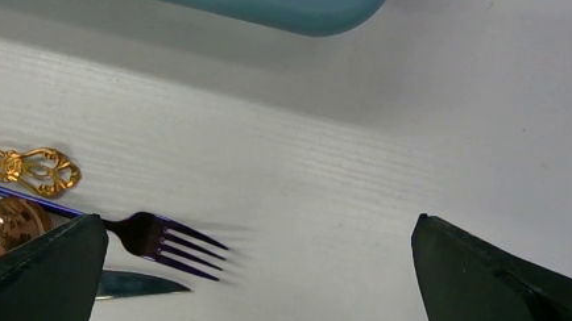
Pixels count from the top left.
| jaw tip to the copper spoon distance | 17 cm |
| the thin purple metal fork side-to-side offset relative to the gripper | 6 cm to the left |
| jaw tips to the thin purple metal fork forward along the tool axis | 6 cm |
